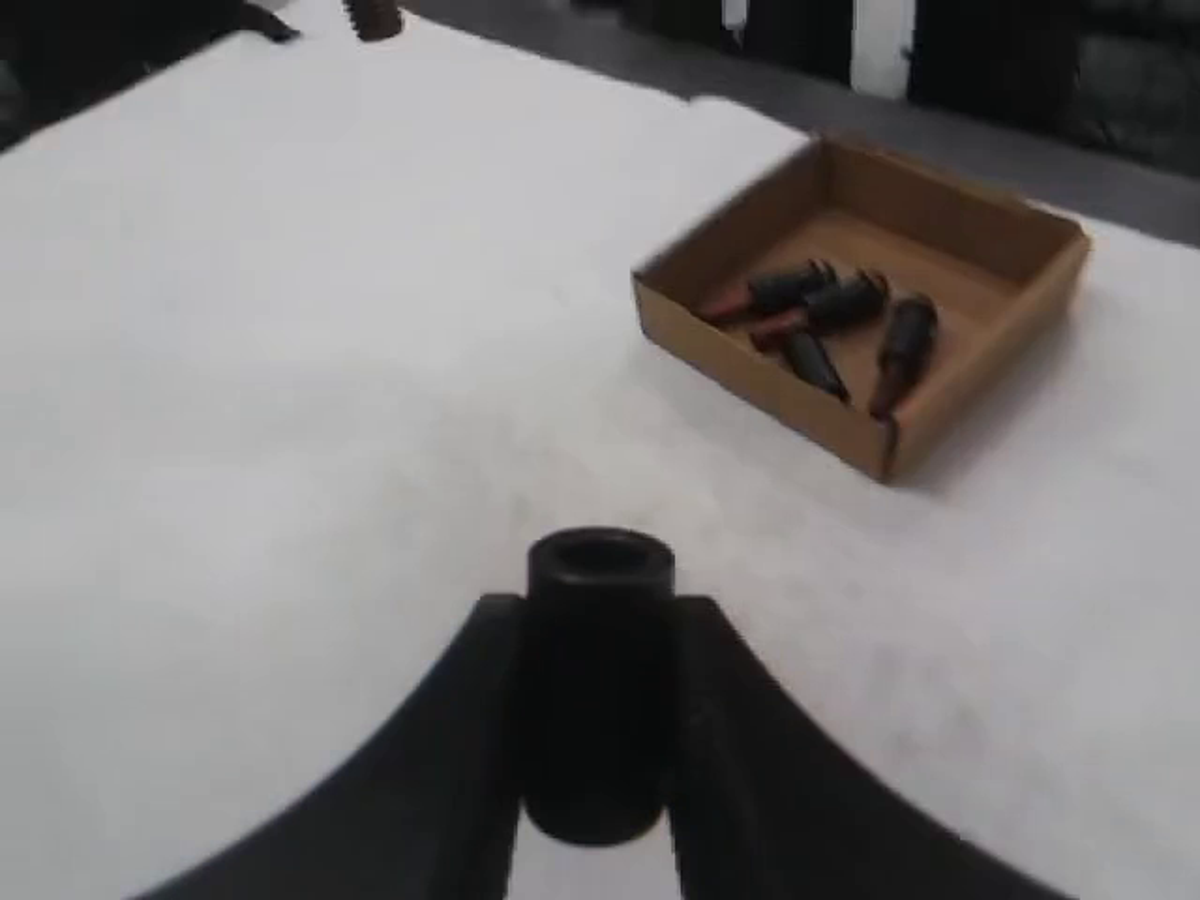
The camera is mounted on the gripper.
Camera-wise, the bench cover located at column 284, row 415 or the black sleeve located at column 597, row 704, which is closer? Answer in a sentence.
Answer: Checking the bench cover located at column 284, row 415 against the black sleeve located at column 597, row 704, the one with less depth is the black sleeve.
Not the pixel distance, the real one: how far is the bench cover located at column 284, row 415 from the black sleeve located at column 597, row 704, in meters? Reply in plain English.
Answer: Straight-line distance, the bench cover located at column 284, row 415 to the black sleeve located at column 597, row 704: 0.395 meters.
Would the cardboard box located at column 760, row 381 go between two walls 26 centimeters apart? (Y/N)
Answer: Y
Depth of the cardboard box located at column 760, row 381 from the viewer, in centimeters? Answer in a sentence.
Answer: The camera is separated from the cardboard box located at column 760, row 381 by 41.6 centimeters.
